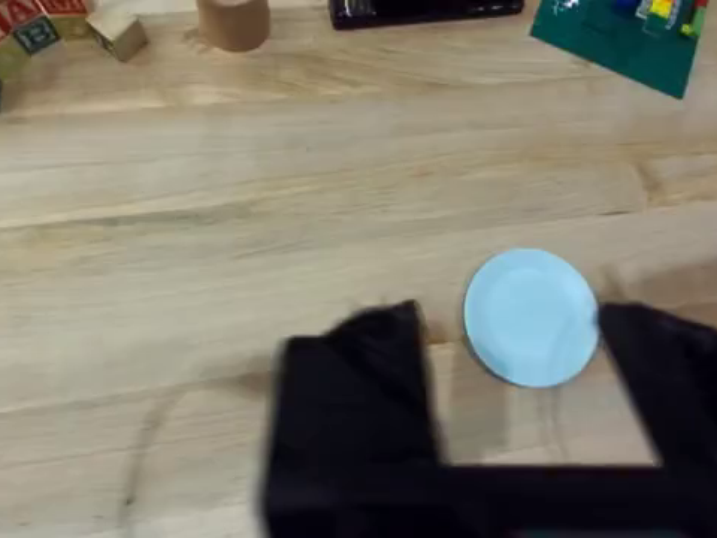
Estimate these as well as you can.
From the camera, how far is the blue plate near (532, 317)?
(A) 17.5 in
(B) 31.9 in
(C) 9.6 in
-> (A)
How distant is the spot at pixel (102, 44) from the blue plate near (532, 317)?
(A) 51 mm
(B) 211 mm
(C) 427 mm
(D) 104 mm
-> (C)
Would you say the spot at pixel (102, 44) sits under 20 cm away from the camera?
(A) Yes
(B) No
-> (B)
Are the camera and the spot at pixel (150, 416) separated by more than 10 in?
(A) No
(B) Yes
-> (B)
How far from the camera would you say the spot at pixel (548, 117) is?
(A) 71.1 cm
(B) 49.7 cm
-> (B)
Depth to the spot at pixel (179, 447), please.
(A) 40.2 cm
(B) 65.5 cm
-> (A)
